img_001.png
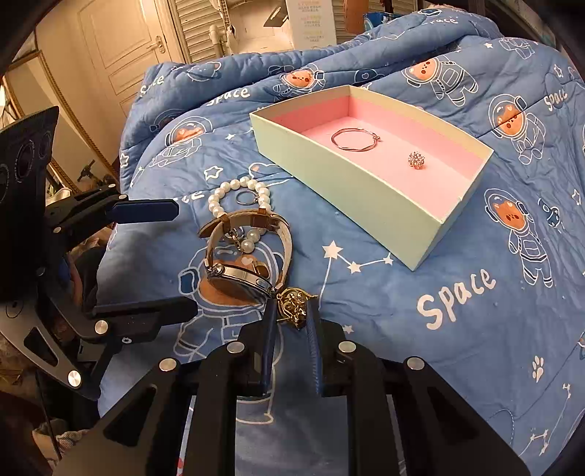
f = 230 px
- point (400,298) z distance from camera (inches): 5
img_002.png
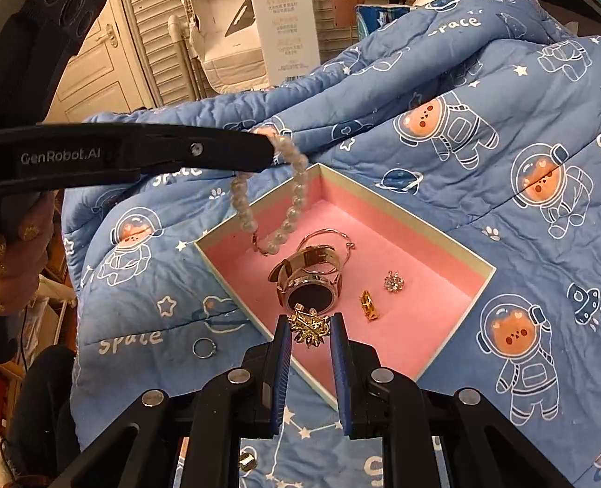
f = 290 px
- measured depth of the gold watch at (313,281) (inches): 8
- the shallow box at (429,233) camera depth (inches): 9
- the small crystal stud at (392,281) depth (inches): 9
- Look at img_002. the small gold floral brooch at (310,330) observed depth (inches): 5
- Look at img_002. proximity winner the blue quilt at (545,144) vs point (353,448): point (353,448)
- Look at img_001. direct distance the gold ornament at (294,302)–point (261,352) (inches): 2
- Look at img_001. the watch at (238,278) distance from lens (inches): 5
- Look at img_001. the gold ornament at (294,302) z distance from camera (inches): 5
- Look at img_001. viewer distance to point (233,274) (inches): 5
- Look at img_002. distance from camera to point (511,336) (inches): 7
